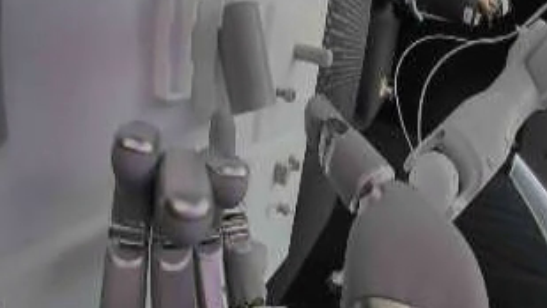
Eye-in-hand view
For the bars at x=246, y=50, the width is 3cm.
